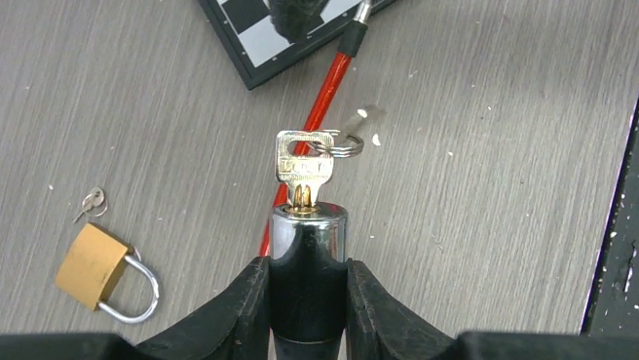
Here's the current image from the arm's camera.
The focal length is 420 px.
How much jaw opening does the brass padlock near (98, 257) require?
[A] 10.4 cm
[B] 6.6 cm

[B] 6.6 cm

how long is the brass padlock near (98, 257) actually, not in the image
[A] 5.2 cm
[B] 2.9 cm
[C] 9.5 cm

[C] 9.5 cm

Estimate depth: the silver key near (302, 170).
[A] 8.5 cm
[B] 12.8 cm

[B] 12.8 cm

